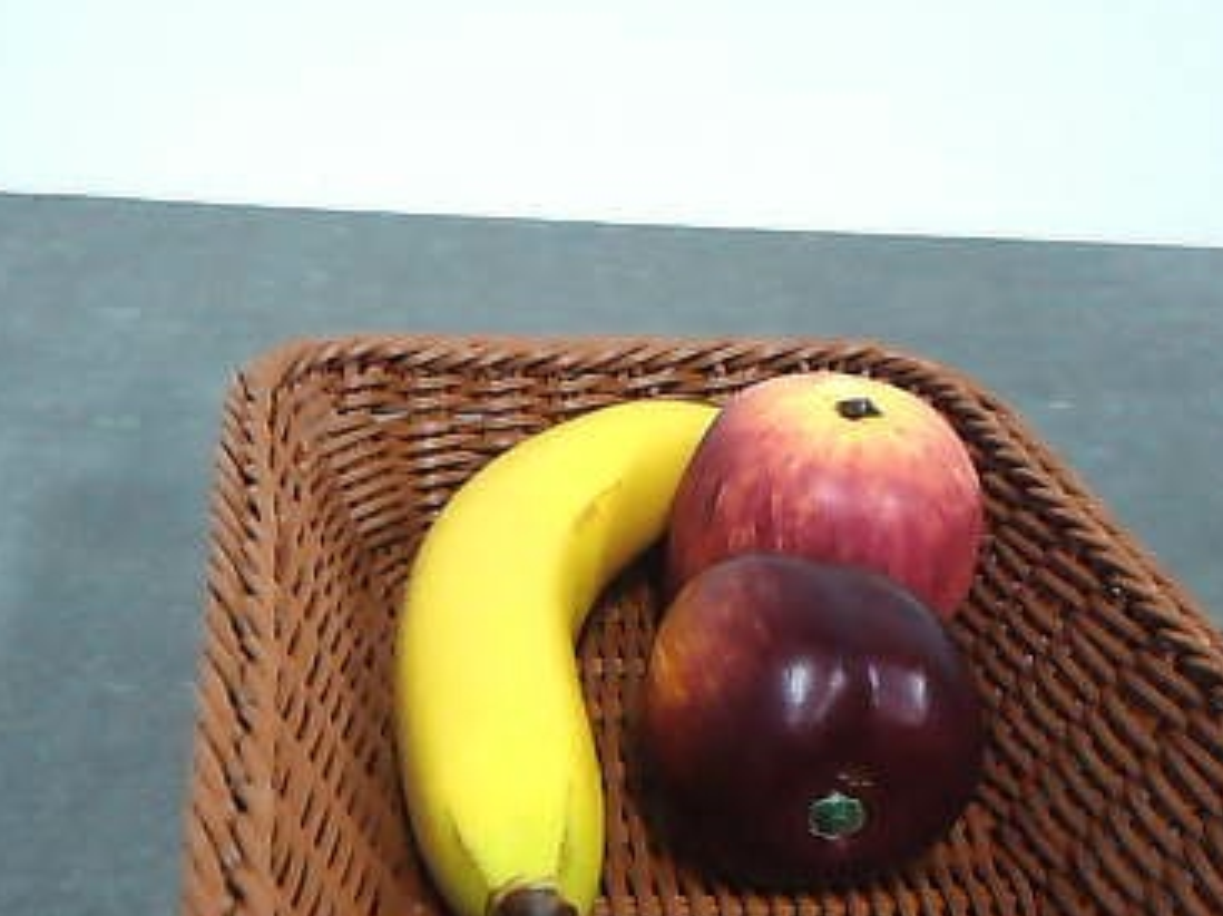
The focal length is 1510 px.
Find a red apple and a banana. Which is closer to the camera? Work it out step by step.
Red apple: at (837, 469), depth ≈ 32.4 cm
Banana: at (502, 773), depth ≈ 26.5 cm
Comparison: 26.5 < 32.4
Closer to the camera: banana
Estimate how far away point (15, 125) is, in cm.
67.3
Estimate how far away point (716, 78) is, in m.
0.682
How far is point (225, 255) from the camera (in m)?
0.641
